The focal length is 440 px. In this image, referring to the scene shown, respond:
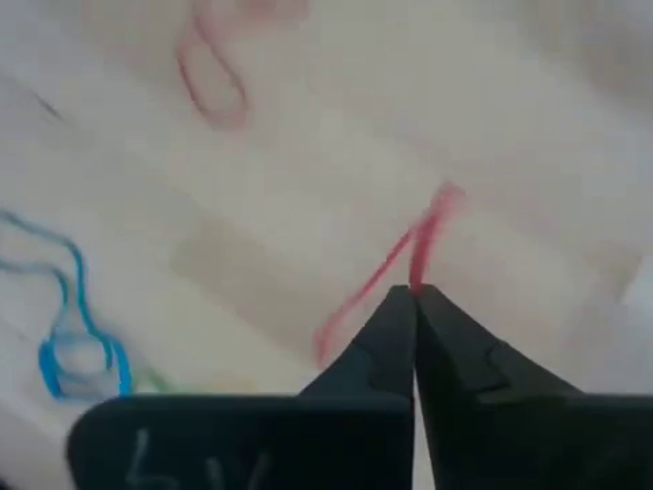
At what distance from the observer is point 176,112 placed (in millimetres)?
287

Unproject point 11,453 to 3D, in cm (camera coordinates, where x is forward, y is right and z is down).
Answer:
(30.6, -20.6, 13.8)

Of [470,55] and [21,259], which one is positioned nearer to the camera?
[470,55]

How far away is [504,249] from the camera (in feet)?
0.842

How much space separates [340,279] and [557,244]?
0.431ft

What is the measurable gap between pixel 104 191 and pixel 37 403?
14.6cm

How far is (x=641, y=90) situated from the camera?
24.4 cm

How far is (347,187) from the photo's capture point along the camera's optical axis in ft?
0.889

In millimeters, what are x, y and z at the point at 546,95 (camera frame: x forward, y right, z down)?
(252, 131, -89)

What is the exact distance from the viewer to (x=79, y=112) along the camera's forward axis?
0.297 metres

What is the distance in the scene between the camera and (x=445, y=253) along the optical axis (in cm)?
26.2

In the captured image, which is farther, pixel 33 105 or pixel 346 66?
pixel 33 105

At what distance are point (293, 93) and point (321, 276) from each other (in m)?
0.115

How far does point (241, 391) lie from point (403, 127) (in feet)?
0.631

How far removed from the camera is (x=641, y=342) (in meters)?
0.244

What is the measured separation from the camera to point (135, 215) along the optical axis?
292 mm

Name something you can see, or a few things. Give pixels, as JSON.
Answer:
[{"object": "thin red rubber band", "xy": [425, 248]}]
